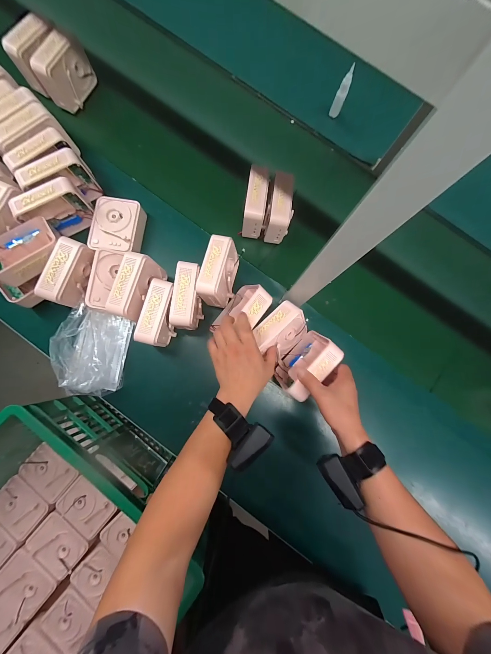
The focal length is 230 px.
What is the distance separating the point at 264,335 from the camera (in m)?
0.430

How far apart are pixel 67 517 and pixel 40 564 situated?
0.107 m

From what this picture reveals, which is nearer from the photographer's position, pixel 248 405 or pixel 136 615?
pixel 136 615

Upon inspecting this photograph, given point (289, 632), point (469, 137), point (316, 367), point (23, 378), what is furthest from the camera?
point (23, 378)

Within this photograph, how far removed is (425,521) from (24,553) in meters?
0.828

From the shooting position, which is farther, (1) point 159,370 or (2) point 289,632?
(1) point 159,370

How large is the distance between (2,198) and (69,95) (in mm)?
328

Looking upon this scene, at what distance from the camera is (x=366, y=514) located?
30.8 centimetres

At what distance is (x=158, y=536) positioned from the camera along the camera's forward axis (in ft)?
0.851

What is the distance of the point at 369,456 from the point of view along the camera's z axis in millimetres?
327

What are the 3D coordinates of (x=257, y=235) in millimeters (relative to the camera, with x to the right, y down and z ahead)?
(30, -217, 546)

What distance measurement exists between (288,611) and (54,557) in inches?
22.91

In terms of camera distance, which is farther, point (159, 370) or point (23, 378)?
point (23, 378)

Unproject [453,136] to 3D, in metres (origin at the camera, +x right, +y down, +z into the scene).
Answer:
(0.120, -0.109, 0.131)

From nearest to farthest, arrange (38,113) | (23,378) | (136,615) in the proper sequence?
(136,615) < (38,113) < (23,378)

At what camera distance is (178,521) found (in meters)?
0.273

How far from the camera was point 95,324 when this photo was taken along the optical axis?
0.490m

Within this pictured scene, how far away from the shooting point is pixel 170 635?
0.219m

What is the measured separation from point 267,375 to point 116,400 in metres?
0.334

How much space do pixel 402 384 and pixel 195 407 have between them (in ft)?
1.505

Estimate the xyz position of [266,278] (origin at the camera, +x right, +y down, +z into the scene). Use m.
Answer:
(0.048, -0.113, 0.536)

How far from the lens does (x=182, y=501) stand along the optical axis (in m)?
0.284

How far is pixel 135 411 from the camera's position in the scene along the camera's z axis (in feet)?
1.604
